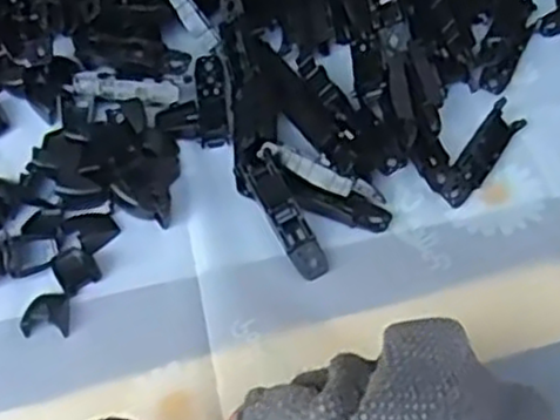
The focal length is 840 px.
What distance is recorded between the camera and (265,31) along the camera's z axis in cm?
46.8

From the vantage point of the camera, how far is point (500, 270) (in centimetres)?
37.9

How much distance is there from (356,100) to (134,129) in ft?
0.376

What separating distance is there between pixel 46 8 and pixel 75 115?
0.194ft

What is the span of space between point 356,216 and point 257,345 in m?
0.081

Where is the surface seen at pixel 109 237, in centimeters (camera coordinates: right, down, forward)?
(-8.2, 1.3, 40.9)

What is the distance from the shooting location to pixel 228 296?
38.5 centimetres

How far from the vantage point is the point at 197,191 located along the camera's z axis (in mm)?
417

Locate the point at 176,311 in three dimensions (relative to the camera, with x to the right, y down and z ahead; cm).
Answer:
(-4.7, 4.6, 38.5)

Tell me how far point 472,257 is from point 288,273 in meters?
0.085

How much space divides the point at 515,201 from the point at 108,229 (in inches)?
7.78

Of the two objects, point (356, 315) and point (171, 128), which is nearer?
point (356, 315)

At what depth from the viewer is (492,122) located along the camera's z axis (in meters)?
0.421

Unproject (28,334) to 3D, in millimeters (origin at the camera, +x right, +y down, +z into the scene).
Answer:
(-111, 55, 375)

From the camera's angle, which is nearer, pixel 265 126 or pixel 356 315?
pixel 356 315

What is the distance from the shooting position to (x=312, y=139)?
40.5 cm

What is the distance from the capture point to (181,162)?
1.410ft

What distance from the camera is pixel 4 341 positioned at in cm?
37.4

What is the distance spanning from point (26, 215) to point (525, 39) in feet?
0.915

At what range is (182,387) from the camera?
0.360 meters
